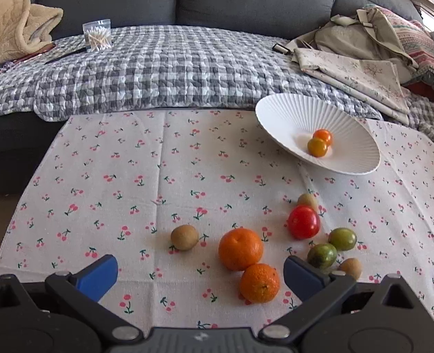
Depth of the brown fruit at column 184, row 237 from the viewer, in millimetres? 243
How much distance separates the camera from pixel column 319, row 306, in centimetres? 6.9
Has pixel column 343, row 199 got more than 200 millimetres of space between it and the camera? Yes.
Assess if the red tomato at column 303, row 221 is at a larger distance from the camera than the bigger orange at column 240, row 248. Yes.
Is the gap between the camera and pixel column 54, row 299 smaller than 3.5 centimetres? No.
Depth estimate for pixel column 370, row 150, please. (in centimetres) 36.7
